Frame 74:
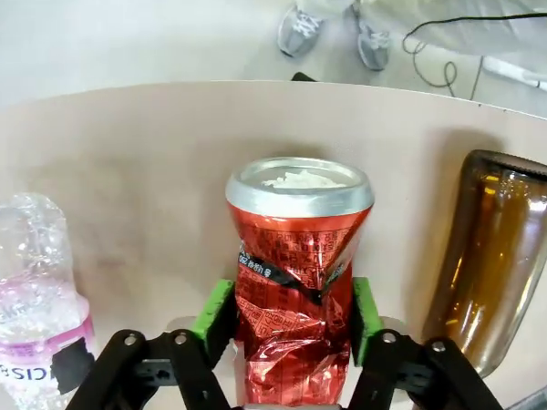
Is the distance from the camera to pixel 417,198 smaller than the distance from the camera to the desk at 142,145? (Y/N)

N.

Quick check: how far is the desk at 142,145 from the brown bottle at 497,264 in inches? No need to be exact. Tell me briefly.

Best guess: 6 inches.

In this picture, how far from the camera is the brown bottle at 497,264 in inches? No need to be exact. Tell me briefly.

Around 5 inches.

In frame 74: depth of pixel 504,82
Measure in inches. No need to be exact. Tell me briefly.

Estimated at 37 inches.

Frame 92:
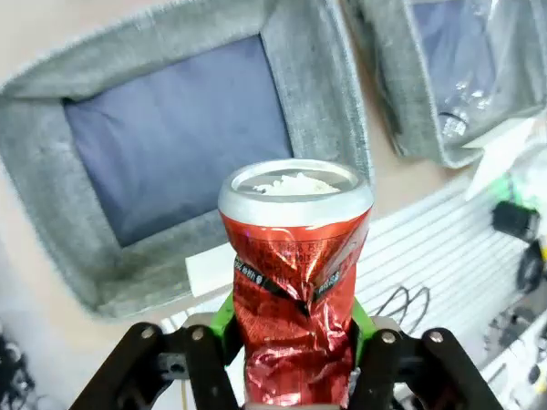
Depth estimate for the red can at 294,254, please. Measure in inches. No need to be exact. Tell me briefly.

The depth is 4 inches.

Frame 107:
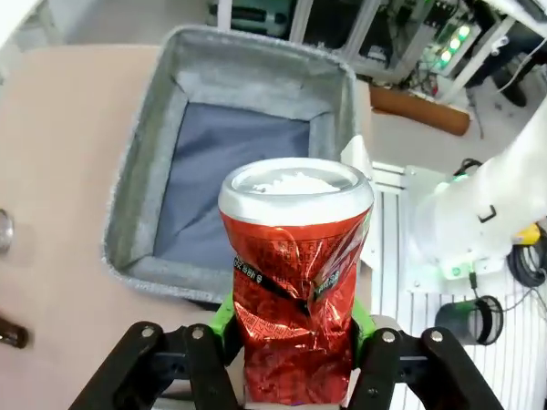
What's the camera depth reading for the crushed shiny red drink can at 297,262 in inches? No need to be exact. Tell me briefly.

4 inches, roughly.

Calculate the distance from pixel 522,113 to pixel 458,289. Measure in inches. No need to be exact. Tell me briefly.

85 inches

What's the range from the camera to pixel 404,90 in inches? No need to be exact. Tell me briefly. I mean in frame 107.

Depth: 64 inches.

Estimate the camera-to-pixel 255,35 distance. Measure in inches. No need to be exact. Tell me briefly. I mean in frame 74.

Close to 33 inches.

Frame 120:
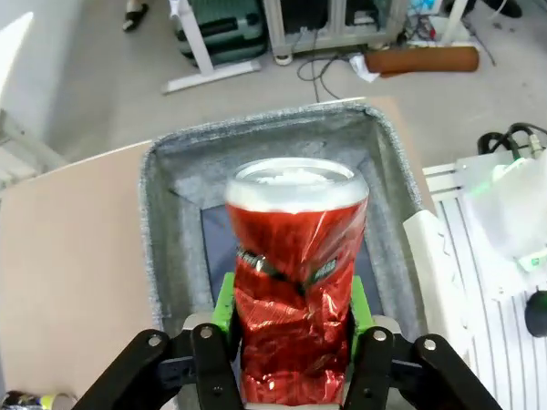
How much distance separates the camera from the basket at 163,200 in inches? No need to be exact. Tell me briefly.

Roughly 12 inches from the viewpoint.

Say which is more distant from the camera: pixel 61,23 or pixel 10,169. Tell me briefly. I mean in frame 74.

Pixel 61,23 is further.

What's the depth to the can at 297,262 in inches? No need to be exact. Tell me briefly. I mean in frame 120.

Approximately 4 inches.

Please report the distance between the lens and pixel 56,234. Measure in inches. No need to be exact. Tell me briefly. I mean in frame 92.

10 inches, roughly.

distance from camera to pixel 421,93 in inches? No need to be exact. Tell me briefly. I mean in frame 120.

Close to 54 inches.

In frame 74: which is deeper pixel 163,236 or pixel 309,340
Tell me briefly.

I think pixel 163,236.

